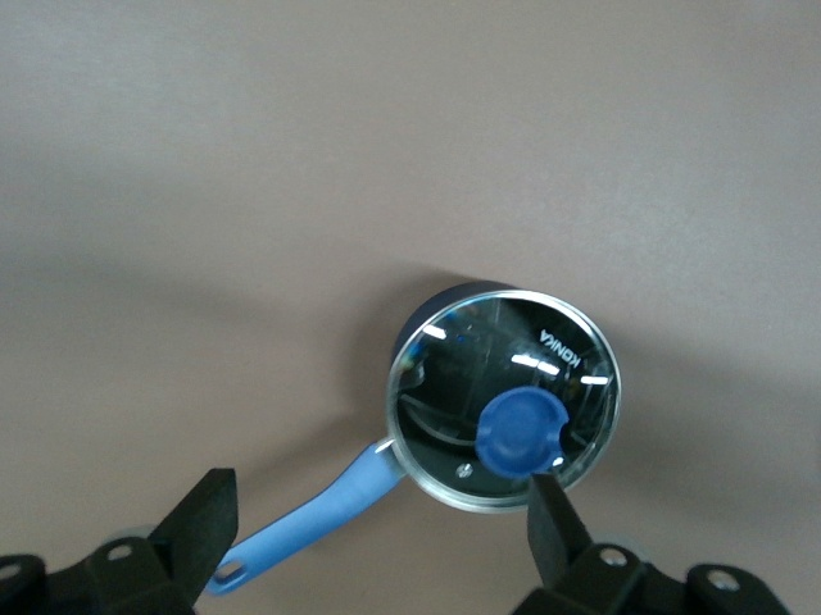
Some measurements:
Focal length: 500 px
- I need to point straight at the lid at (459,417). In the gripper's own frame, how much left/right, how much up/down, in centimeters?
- Move the gripper 4.2 cm to the right and 2.9 cm down.
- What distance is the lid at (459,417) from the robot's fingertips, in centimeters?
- Close to 19.6 cm.
